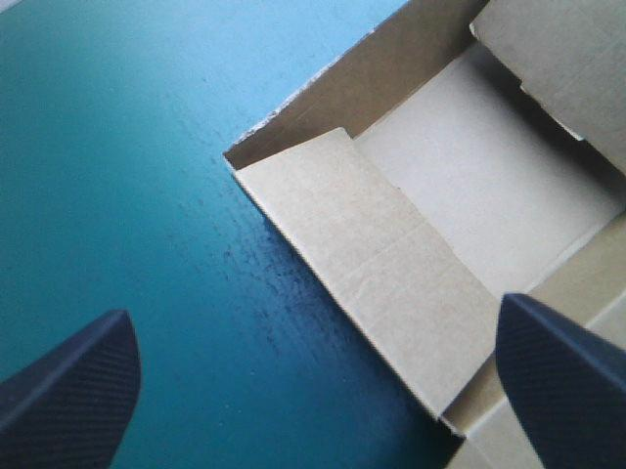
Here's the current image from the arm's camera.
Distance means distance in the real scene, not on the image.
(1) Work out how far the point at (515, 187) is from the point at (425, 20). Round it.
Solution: approx. 15 centimetres
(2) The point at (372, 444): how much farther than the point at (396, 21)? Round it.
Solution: approx. 5 centimetres
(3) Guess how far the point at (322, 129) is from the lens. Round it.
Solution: approx. 34 centimetres
